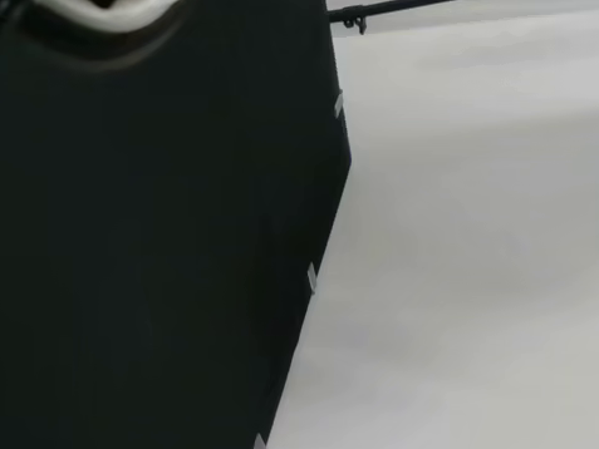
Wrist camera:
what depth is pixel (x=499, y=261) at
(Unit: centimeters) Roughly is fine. About 100 cm.
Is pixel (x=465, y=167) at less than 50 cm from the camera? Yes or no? No.
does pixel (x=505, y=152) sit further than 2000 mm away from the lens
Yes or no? No.
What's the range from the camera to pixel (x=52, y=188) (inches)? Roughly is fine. About 19 in.
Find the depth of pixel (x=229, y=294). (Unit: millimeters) About 750 mm.
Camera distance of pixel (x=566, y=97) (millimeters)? About 1215 mm.
